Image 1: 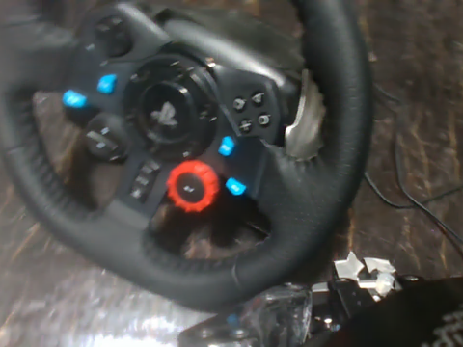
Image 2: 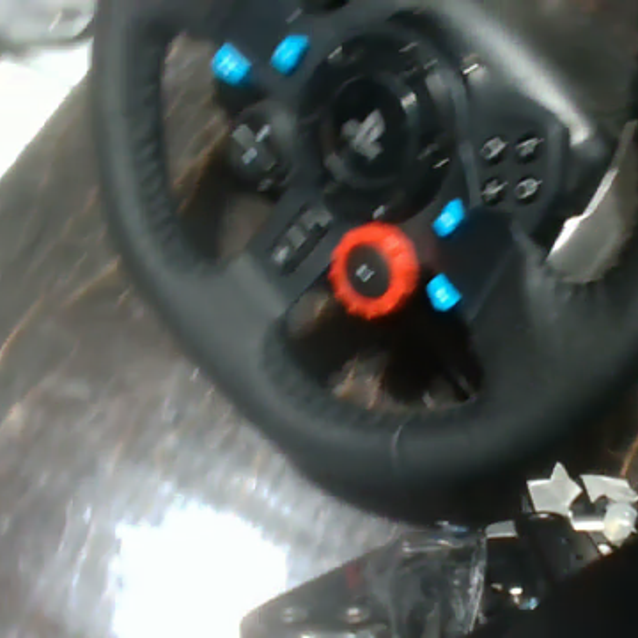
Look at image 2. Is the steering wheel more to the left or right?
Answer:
right
